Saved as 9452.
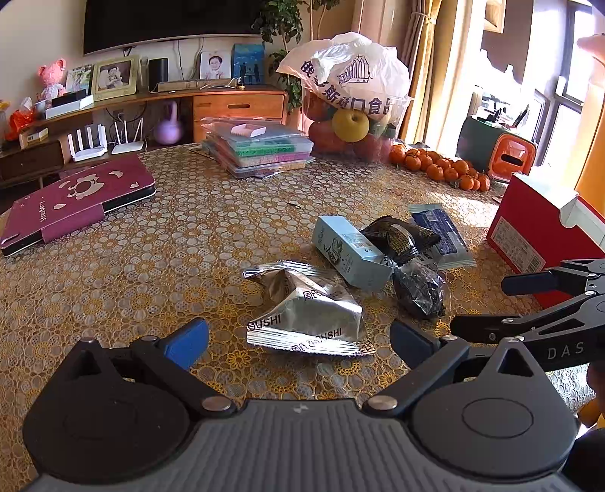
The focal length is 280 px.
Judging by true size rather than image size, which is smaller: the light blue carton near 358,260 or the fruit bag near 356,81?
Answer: the light blue carton
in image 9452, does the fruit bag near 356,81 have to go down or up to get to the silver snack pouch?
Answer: down
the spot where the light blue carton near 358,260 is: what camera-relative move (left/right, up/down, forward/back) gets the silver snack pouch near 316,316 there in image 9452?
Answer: 3.8 cm to the right, then 3.5 cm up, then 5.2 cm forward
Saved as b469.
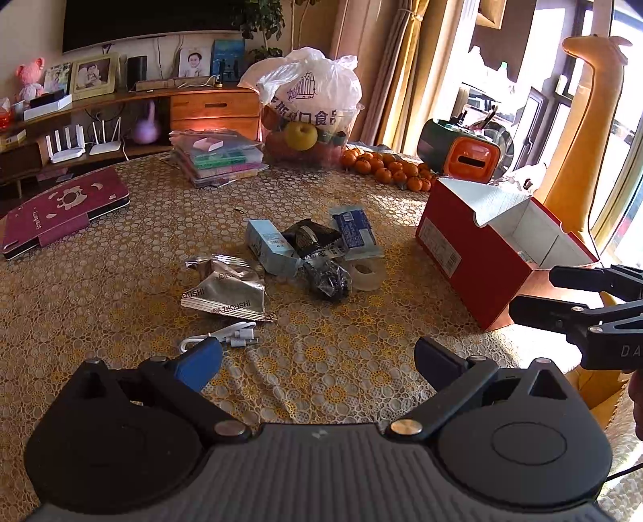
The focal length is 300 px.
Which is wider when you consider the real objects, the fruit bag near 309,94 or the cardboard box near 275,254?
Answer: the fruit bag
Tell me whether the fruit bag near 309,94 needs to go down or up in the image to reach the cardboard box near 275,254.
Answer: down
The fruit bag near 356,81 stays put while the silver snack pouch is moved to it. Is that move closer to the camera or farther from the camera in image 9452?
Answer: farther
